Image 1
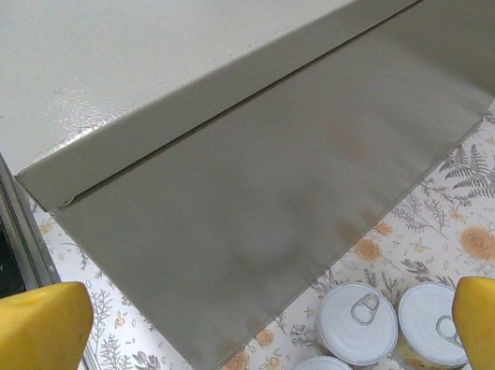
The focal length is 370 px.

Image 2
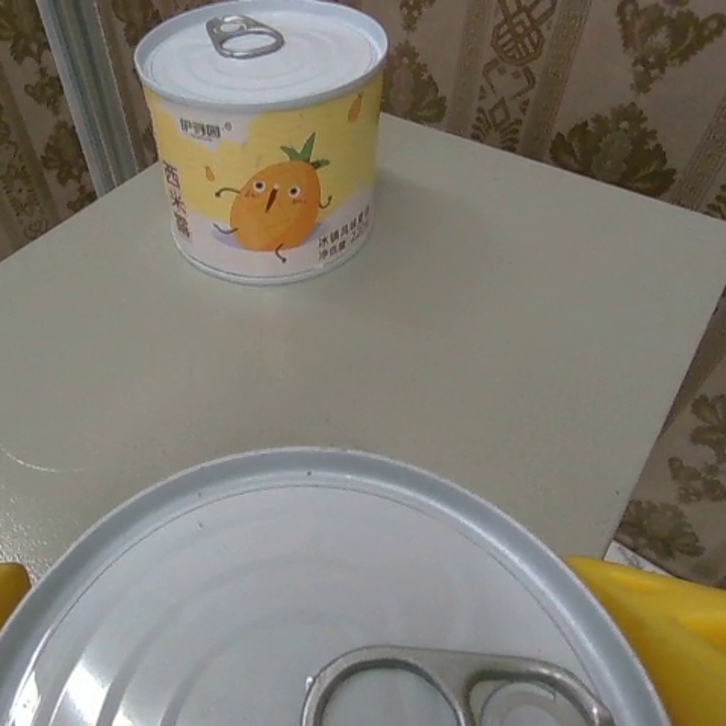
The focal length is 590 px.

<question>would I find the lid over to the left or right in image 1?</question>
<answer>right</answer>
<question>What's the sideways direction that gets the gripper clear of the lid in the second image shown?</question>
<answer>right</answer>
